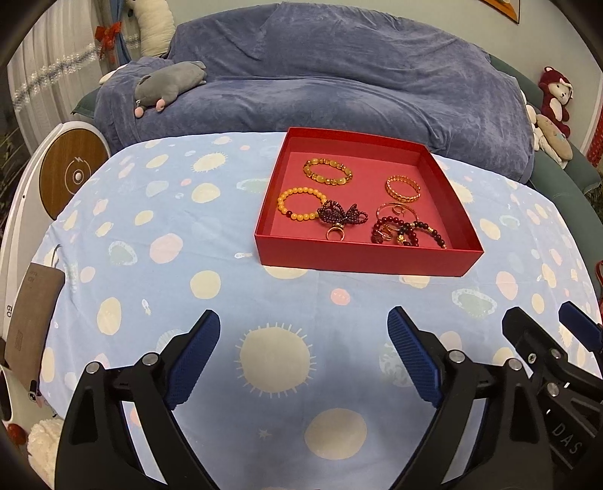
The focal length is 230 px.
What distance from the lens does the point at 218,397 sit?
0.16 metres

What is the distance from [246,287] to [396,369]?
164 mm

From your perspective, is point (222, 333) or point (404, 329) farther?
point (222, 333)

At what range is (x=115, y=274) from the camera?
0.731ft

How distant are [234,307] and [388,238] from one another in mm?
186

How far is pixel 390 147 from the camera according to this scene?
1.168ft

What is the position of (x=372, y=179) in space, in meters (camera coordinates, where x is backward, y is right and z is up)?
(-0.340, 0.110, 0.101)

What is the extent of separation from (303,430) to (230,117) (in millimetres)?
928

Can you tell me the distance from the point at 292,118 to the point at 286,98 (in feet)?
0.32

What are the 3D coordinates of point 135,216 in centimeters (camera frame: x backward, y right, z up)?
(-28.7, -25.4, 4.4)

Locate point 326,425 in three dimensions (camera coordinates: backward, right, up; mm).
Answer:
(-145, 20, -146)

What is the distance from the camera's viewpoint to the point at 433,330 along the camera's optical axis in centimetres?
19.4

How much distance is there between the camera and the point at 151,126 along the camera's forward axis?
2.508 feet

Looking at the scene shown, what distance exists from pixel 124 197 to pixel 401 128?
883mm

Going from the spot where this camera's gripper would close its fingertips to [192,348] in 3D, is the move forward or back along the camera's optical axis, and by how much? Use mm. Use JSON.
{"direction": "back", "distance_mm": 57}

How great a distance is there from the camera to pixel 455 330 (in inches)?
7.56

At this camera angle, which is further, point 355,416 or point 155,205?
point 155,205

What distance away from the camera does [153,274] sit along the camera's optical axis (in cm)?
22.7

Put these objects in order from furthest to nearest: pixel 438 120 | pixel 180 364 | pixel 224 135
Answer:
pixel 438 120 → pixel 224 135 → pixel 180 364

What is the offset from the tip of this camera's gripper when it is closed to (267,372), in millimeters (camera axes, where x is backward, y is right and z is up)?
(-43, -29, -73)

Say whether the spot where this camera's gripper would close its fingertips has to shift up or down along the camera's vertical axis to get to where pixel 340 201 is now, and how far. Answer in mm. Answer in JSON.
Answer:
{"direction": "up", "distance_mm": 93}

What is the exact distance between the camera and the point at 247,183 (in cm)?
32.8

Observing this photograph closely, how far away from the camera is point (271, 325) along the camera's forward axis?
0.20 m

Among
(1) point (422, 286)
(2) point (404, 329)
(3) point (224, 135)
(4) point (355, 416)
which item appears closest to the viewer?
(2) point (404, 329)

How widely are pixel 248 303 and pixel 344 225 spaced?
0.471ft

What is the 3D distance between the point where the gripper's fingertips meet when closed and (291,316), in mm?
83

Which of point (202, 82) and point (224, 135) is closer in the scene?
point (224, 135)
